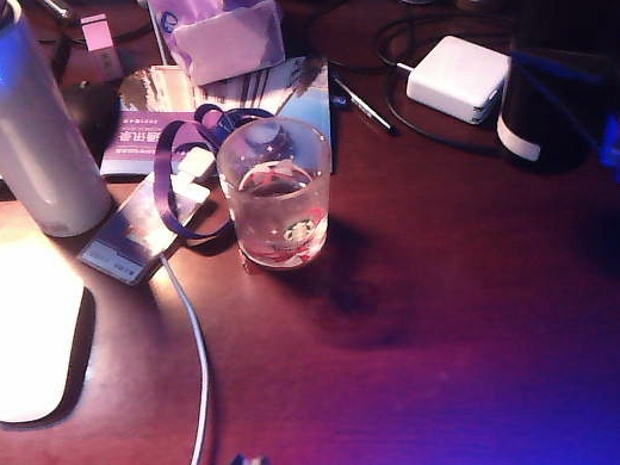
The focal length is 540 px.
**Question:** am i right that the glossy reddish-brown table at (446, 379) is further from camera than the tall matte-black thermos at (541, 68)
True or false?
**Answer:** true

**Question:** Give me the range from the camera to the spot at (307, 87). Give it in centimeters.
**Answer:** 52.9 centimeters from the camera.

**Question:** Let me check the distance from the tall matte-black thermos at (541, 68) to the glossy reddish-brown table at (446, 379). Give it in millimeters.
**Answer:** About 205 millimeters apart.

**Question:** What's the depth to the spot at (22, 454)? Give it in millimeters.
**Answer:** About 343 millimeters.

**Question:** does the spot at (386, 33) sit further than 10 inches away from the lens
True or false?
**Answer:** true

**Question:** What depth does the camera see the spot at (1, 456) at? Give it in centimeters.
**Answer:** Around 34.3 centimeters.

